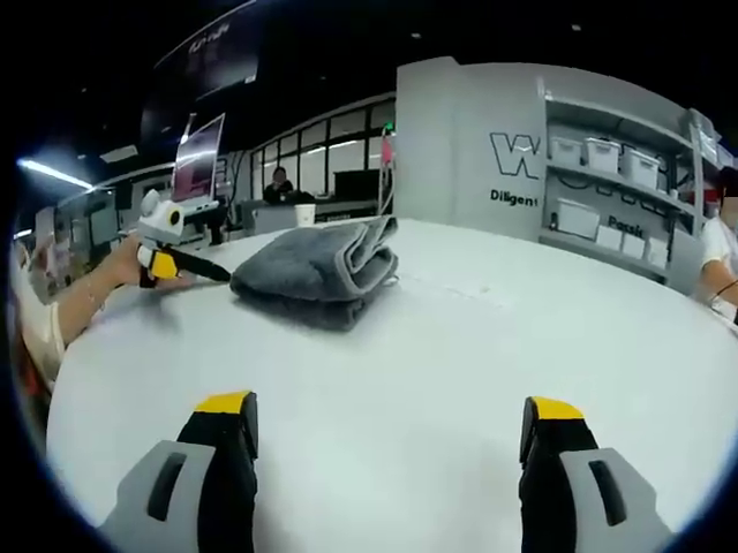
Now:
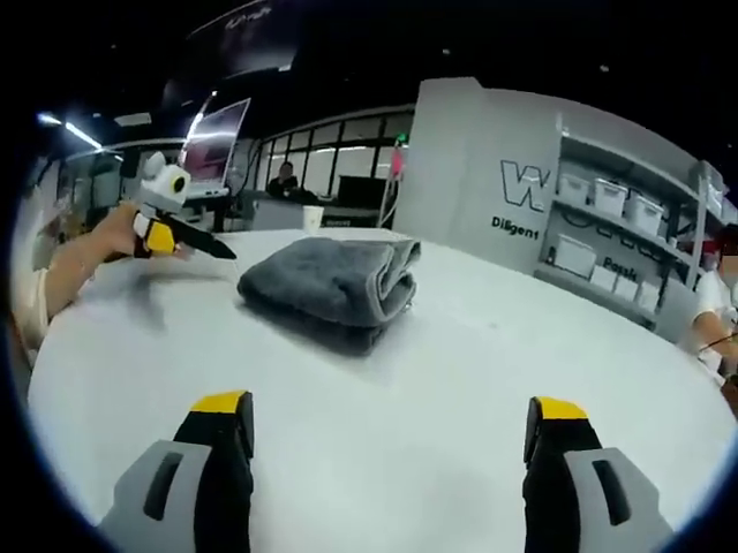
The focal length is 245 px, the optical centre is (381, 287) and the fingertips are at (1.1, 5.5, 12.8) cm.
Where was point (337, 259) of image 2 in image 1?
[315, 245]
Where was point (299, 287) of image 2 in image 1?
[279, 274]
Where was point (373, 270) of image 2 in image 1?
[342, 246]
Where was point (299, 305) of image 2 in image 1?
[279, 290]
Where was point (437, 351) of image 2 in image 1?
[423, 320]
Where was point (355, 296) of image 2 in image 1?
[328, 273]
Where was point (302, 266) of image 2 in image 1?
[283, 256]
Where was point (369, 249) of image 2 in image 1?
[344, 230]
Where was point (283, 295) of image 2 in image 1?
[266, 284]
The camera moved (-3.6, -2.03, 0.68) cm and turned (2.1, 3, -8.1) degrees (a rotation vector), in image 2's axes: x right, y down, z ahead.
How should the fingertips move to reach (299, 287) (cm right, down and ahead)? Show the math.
Match in image 1: (279, 274)
Lens distortion: too large to triangulate
Depth ~ 23.2 cm
Right of the camera ~ -8.1 cm
Down from the camera ~ 0.0 cm
Offset = (right, down, depth) - fingertips = (-8.1, 0.0, 23.2) - (1.1, 5.5, 12.8) = (-9.2, -5.5, 10.4) cm
Would closing now pinch that exact spot? no
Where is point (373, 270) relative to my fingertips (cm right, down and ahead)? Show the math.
Match in image 1: (342, 246)
Lens distortion: small
Corrected for the turn = (342, 246) rotated by (-2.1, -3, 8.1) degrees = (335, 249)
Shift in x = 335 - 373 = -38 px
Pixels from centre = 335 - 381 = -46 px
Depth = (focal length * move right - pixels from centre * move ahead) / shift = (245 * (-3.6) - (-46) * 0.68) / (-38) = (-882 - (-31.28)) / (-38) = -850.72 / (-38) = 22.4 cm
Right of the camera = (x - centre x) * depth / focal length = (373 - 381) * 22.4 / 245 = -0.7 cm
Down from the camera = (y - centre y) * depth / focal length = (270 - 287) * 22.4 / 245 = -1.6 cm
Offset = (right, down, depth) - fingertips = (-0.7, -1.6, 22.4) - (1.1, 5.5, 12.8) = (-1.8, -7.1, 9.6) cm
Would closing now pinch that exact spot? no
